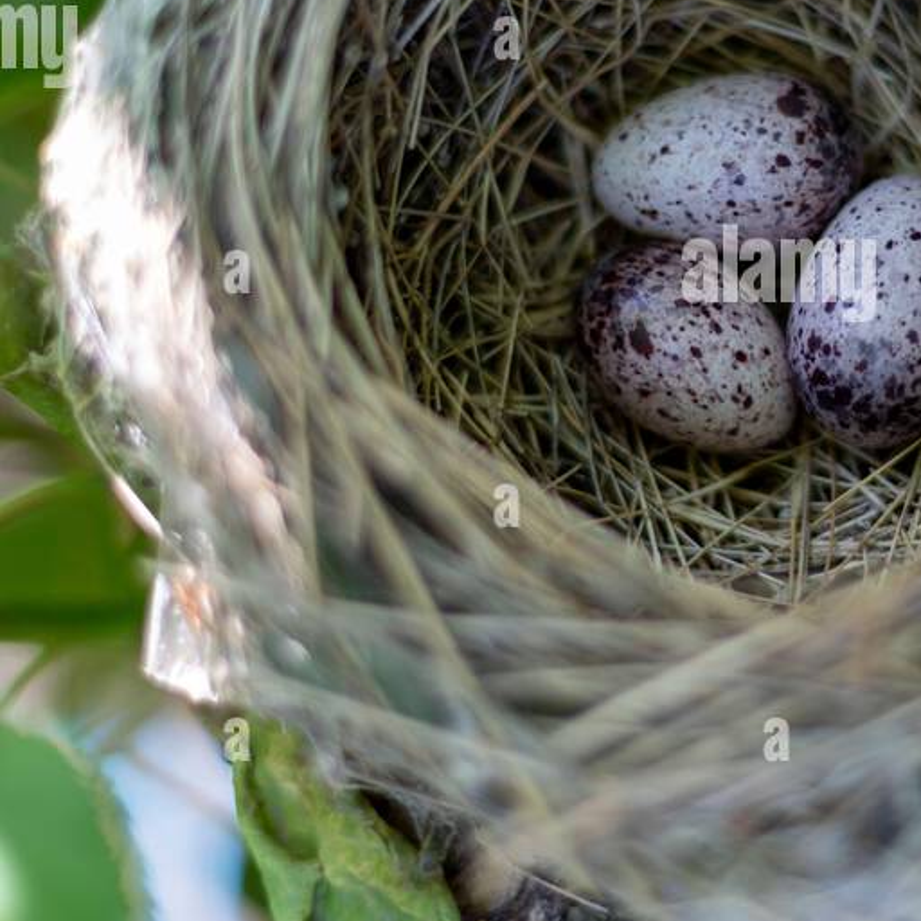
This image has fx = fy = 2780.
- What's the z-distance of point (x=268, y=247) from the camera? (Unit: meters) Round it. Tell me briefly.
- That's 0.20 m.
- Hey, which is nearer the camera, the white egg with brown speckles near (x=885, y=317) or point (x=409, y=661)? Tell me briefly.
- Pretty sure it's point (x=409, y=661).
- For my depth test, please say which of point (x=562, y=177) and point (x=833, y=652) is the farther object. Tell me briefly.
- Probably point (x=562, y=177).
- What is the true 3D distance from point (x=409, y=661) to the white egg with brown speckles near (x=885, y=317)? (Unit: meters) Round it. Tell me briefly.
- It's about 0.06 m.
- Say how far point (x=268, y=247) is from point (x=562, y=177). (Unit: meters) Round it. Tell me briefly.
- I'd say 0.05 m.
